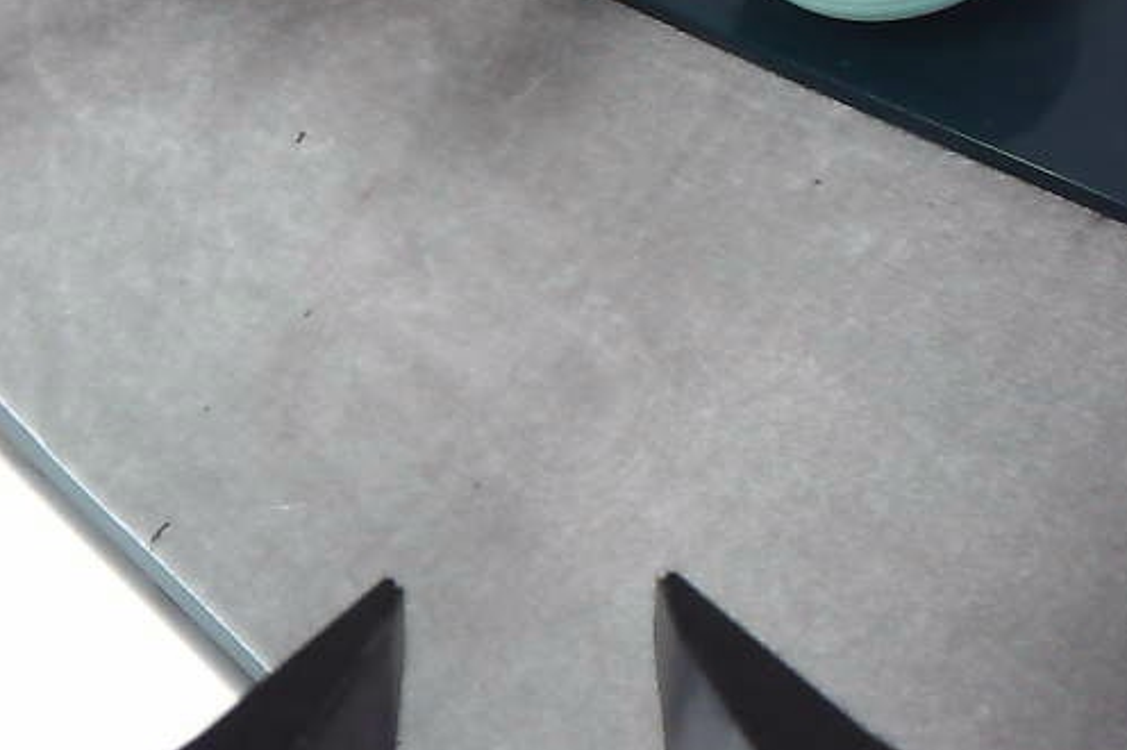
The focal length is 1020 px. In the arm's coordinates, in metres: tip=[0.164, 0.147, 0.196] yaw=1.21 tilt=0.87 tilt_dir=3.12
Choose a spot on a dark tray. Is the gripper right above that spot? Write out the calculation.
Dark tray: pixel (1080, 78)
Spot straight below the gripper: (760, 743)
Error right in the image ≈ 0.110 m
Error up in the image ≈ 0.182 m
Image right, in the arm's axes = (cos(yaw), sin(yaw)) = (cos(1.21), sin(1.21)) = (0.353, 0.936)
Image up, in the arm's axes = (-sin(yaw), cos(yaw)) = (-0.936, 0.353)
Move = error right × image right + error up × image up = 0.110 × (0.353, 0.936) + 0.182 × (-0.936, 0.353) = (-0.132, 0.167) m
Goal = tip + move = (0.164, 0.147) + (-0.132, 0.167) = (0.032, 0.314) m
Length of the move = √((-0.132)² + 0.167²) = 0.213 m
Lined up (within 0.02 m)? 0.213 ≥ 0.02, so no
